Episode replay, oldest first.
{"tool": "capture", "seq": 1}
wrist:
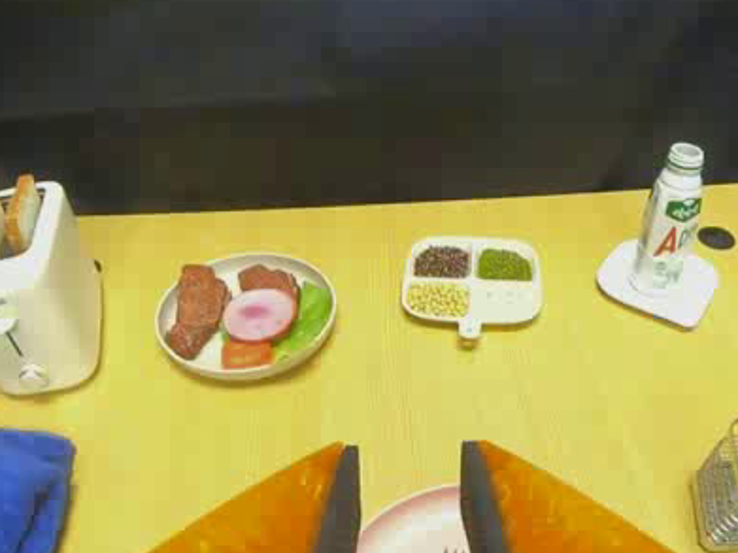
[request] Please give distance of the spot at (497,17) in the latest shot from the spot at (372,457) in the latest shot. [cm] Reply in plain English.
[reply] Close to 58.7 centimetres.
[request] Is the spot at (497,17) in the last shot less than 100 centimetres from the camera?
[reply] Yes
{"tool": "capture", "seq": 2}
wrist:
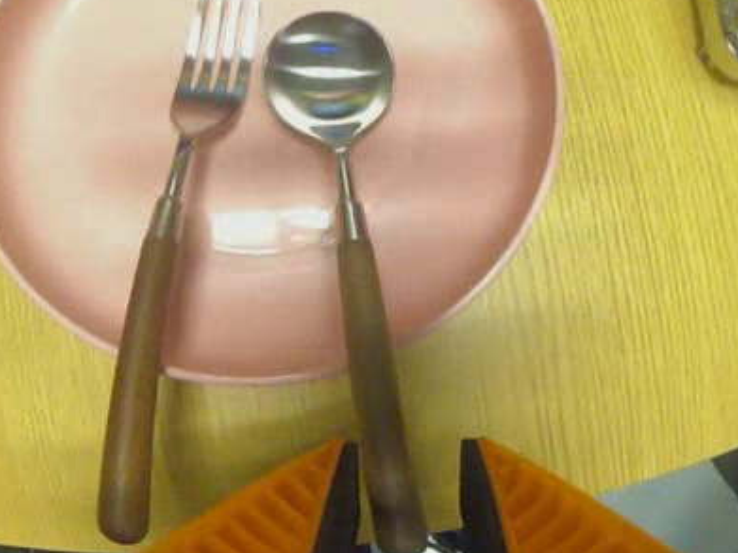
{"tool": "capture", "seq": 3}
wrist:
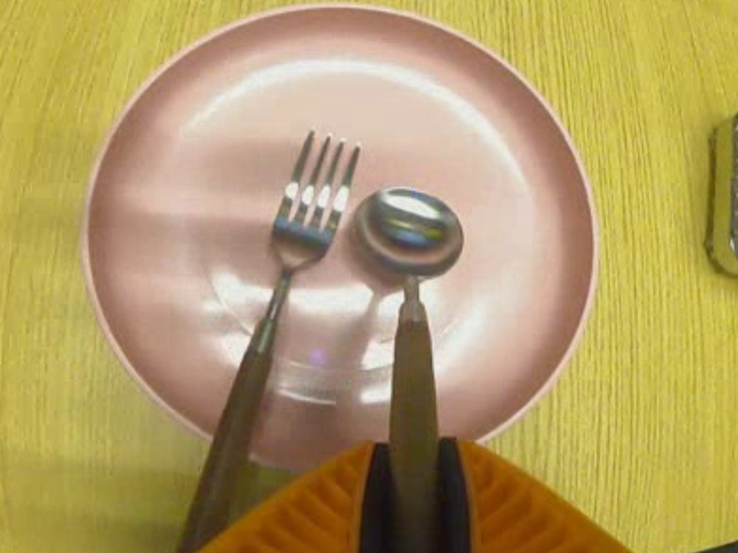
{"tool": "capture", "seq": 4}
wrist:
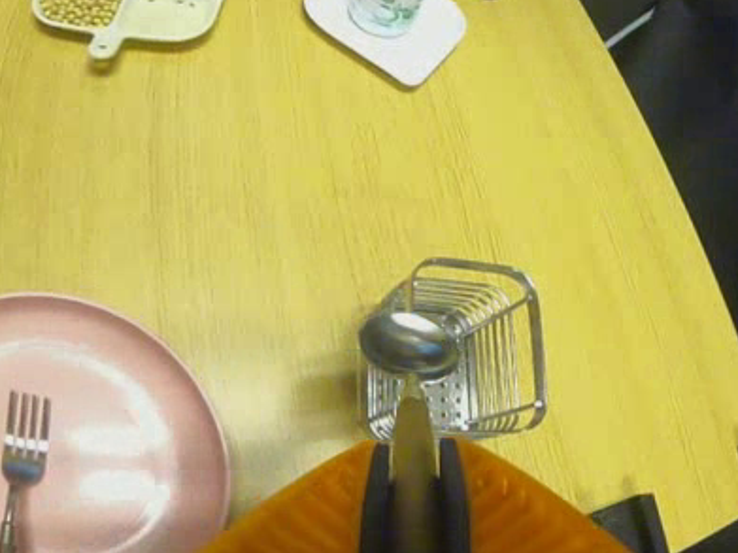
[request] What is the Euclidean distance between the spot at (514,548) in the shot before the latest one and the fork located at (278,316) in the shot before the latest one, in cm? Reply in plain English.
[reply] Best guess: 15.0 centimetres.
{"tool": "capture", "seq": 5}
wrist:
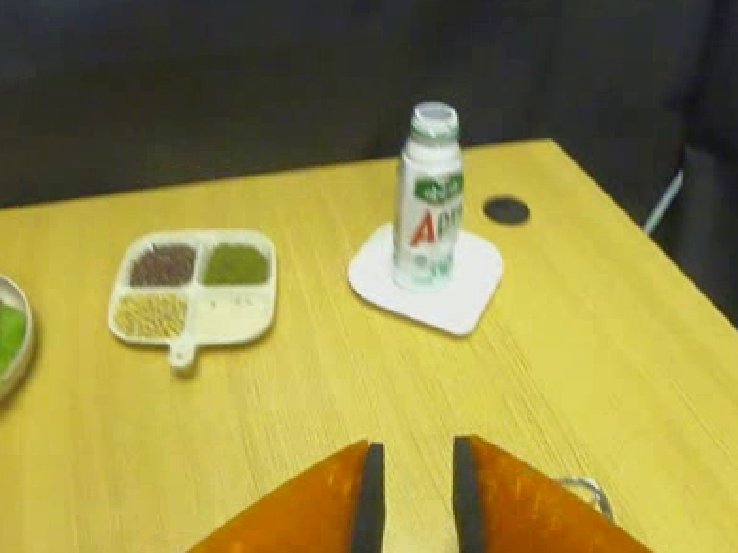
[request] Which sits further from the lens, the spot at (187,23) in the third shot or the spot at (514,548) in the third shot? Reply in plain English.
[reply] My answer is the spot at (187,23) in the third shot.
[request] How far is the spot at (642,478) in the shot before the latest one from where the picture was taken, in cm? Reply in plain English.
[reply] 41.6 centimetres from the camera.
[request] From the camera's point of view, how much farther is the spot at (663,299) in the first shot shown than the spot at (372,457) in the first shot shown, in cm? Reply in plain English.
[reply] Something like 16.2 centimetres.
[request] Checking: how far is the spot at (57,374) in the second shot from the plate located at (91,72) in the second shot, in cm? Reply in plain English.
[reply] Looks like 12.0 centimetres.
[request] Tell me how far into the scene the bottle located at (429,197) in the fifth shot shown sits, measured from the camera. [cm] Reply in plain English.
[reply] Close to 52.4 centimetres.
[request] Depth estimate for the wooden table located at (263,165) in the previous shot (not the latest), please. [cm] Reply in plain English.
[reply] Looks like 42.8 centimetres.
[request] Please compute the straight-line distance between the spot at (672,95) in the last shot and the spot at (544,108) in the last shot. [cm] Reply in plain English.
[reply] 21.4 centimetres
